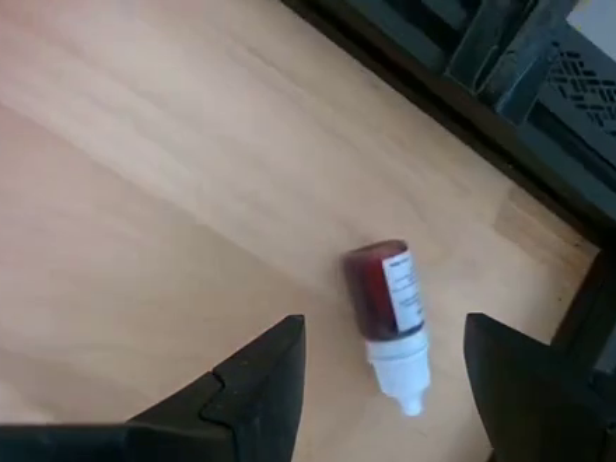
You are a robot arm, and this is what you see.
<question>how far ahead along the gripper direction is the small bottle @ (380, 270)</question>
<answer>Approx. 0.5 in.</answer>
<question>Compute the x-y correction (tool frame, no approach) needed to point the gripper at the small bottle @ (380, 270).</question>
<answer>Move 0.0 in left and 0.4 in up to align with the small bottle @ (380, 270).</answer>
